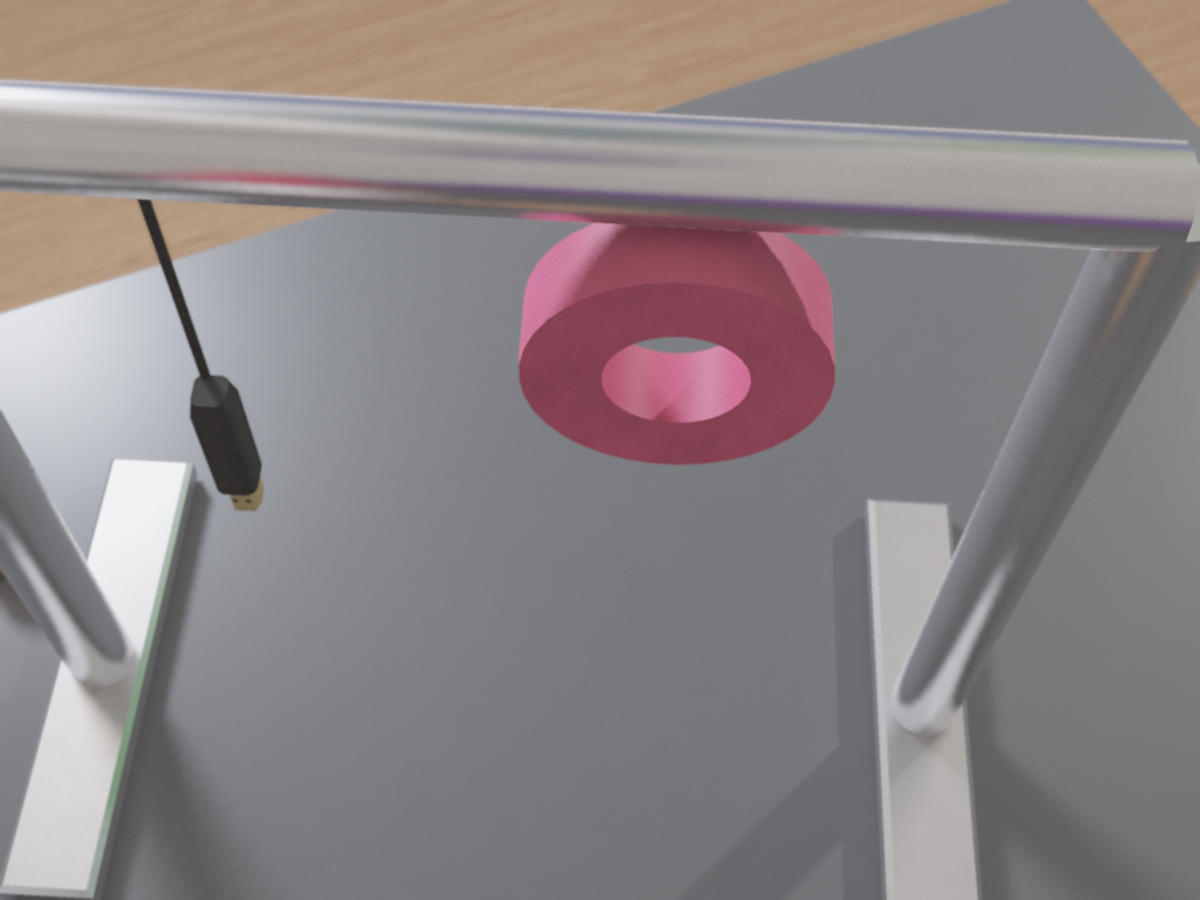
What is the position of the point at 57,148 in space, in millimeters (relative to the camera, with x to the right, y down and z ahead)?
(-104, -58, 292)

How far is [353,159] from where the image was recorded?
11.45 inches

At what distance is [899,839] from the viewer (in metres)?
0.487

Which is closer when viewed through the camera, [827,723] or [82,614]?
[82,614]

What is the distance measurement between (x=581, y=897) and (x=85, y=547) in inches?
8.65

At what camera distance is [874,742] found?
0.517 m

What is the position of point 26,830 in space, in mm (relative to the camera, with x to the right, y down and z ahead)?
(-182, 121, 484)

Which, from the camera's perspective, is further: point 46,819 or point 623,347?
point 46,819

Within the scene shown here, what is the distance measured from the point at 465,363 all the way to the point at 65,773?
21.1cm

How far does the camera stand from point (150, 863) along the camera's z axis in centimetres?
49.1

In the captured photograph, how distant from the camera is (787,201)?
0.291 m

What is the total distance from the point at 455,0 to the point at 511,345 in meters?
1.346

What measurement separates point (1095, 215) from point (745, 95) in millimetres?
406

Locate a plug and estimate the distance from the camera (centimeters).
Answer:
(227, 441), 37.4 centimeters

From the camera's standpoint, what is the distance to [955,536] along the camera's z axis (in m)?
0.561

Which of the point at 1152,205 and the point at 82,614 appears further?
the point at 82,614

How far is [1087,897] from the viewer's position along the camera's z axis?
1.609ft

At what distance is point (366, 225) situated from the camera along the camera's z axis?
25.00 inches
